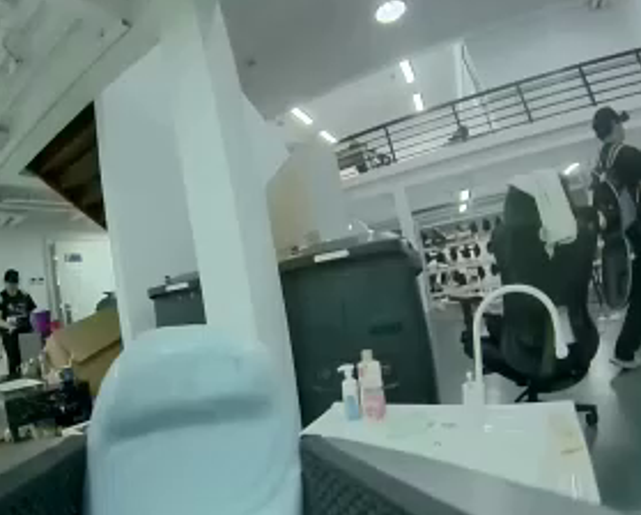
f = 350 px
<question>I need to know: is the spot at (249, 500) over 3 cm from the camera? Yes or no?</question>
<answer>Yes.</answer>
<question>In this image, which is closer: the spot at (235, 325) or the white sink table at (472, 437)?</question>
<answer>The white sink table at (472, 437).</answer>
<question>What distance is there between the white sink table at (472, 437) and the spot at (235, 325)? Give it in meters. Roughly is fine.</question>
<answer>0.78 m.</answer>
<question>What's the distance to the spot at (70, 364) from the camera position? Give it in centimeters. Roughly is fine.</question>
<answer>155 cm.</answer>
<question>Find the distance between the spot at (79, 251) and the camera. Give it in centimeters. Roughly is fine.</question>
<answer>328 cm.</answer>
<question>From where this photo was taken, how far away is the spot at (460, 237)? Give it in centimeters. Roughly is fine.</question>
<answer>633 cm.</answer>
